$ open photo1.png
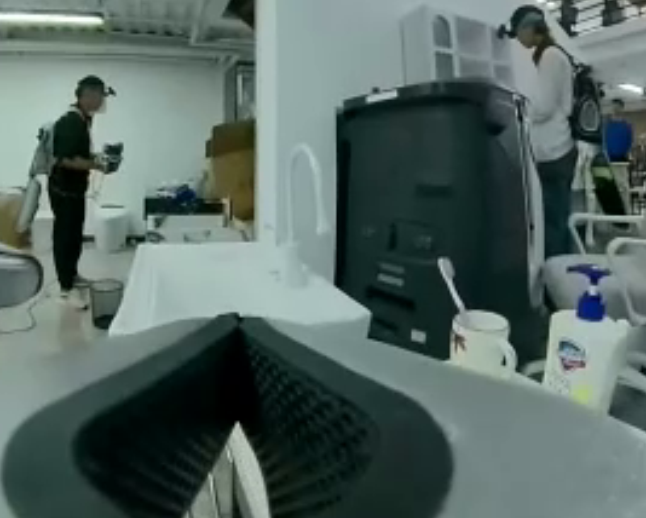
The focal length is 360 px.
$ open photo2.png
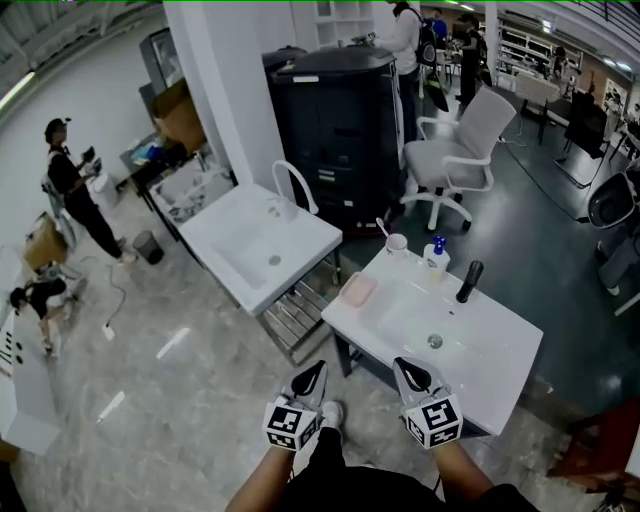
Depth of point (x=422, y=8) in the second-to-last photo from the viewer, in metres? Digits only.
2.09
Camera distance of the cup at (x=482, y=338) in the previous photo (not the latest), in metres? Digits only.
0.49
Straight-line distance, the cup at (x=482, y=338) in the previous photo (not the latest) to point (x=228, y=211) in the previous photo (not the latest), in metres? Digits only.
1.35
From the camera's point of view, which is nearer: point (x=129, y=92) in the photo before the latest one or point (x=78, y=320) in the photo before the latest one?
point (x=78, y=320) in the photo before the latest one
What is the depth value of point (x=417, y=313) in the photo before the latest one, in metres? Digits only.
1.18
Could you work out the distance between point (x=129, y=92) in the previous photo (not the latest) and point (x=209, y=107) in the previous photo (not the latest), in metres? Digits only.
1.02
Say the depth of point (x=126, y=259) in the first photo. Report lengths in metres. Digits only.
3.49
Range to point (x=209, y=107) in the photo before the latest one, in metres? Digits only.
4.07
